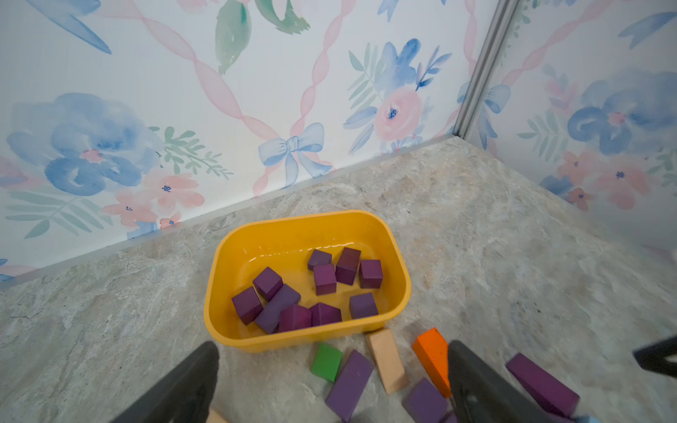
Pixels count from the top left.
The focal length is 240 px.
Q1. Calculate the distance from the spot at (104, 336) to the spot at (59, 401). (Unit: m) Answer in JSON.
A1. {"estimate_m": 0.065}

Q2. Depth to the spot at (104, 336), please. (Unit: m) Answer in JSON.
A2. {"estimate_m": 0.308}

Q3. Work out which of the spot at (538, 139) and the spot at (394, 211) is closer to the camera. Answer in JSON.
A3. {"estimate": "spot at (394, 211)"}

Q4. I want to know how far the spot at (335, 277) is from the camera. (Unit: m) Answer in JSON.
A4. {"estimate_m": 0.330}

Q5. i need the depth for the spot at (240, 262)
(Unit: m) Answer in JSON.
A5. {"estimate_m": 0.359}

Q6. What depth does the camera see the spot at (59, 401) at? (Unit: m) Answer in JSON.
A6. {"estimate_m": 0.262}

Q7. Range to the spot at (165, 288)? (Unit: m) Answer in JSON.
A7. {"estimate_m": 0.352}

